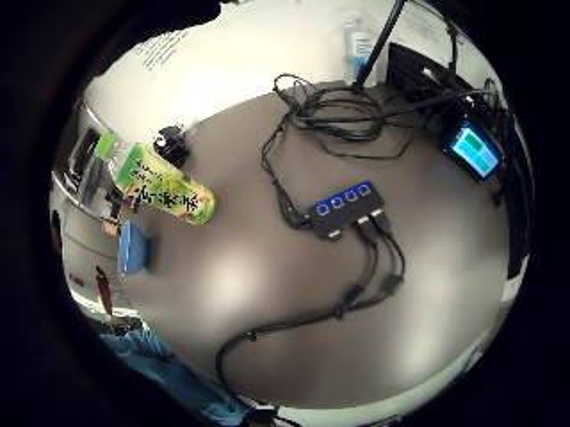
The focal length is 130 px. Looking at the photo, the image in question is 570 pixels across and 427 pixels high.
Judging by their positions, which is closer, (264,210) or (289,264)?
(289,264)

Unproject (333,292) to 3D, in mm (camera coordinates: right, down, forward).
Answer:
(50, 98, 130)

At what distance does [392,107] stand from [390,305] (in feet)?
1.177

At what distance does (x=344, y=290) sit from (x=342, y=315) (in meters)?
0.029

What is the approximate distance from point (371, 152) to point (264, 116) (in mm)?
262

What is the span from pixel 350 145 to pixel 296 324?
260 millimetres

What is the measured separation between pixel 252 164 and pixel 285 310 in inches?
9.20

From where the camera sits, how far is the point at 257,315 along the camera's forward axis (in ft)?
0.451

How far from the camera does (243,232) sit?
0.187m

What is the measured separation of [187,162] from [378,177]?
448 millimetres

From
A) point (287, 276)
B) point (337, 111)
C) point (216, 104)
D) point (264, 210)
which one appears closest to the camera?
point (287, 276)

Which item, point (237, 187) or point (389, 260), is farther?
point (237, 187)

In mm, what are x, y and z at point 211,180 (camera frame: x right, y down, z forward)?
(-161, -52, 250)

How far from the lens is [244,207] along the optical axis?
0.666 ft

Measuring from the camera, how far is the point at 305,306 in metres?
0.131

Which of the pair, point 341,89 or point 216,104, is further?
point 216,104

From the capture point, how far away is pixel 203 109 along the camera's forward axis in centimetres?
38.5

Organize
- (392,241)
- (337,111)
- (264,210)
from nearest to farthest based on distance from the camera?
1. (392,241)
2. (264,210)
3. (337,111)

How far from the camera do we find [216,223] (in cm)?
20.5

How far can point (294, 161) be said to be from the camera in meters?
0.212

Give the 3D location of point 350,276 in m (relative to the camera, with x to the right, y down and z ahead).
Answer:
(0.068, 0.080, 0.132)

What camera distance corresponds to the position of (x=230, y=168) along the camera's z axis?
9.73 inches

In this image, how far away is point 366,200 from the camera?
0.460ft
